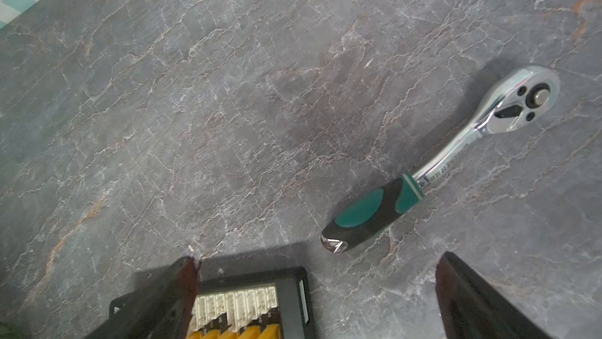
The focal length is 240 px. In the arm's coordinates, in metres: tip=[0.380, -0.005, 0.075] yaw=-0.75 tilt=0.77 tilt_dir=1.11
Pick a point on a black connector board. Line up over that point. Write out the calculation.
Black connector board: pixel (249, 315)
Spot straight below the gripper: (338, 253)
Offset right in the picture: about -0.054 m
Offset up in the picture: about -0.034 m
Picture right, in the arm's axes = (cos(yaw), sin(yaw)) = (cos(-0.75), sin(-0.75)) = (0.732, -0.682)
Picture up, in the arm's axes = (-sin(yaw), cos(yaw)) = (0.682, 0.732)
Move = offset right * picture right + offset up * picture up = -0.054 * (0.732, -0.682) + (-0.034) * (0.682, 0.732) = (-0.063, 0.012) m
Target = tip + move = (0.380, -0.005) + (-0.063, 0.012) = (0.317, 0.007) m
Distance to move = sqrt((-0.063)^2 + 0.012^2) = 0.064 m
Already lined up (within 0.02 m)? 0.064 >= 0.02, so no
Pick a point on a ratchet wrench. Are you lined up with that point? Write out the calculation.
Ratchet wrench: pixel (440, 167)
Spot straight below the gripper: (338, 253)
Offset right in the picture: about 0.060 m
Offset up in the picture: about 0.045 m
Picture right, in the arm's axes = (cos(yaw), sin(yaw)) = (cos(-0.75), sin(-0.75)) = (0.732, -0.682)
Picture up, in the arm's axes = (-sin(yaw), cos(yaw)) = (0.682, 0.732)
Move = offset right * picture right + offset up * picture up = 0.060 * (0.732, -0.682) + 0.045 * (0.682, 0.732) = (0.075, -0.008) m
Target = tip + move = (0.380, -0.005) + (0.075, -0.008) = (0.455, -0.013) m
Distance to move = sqrt(0.075^2 + (-0.008)^2) = 0.075 m
Lined up (within 0.02 m)? 0.075 >= 0.02, so no
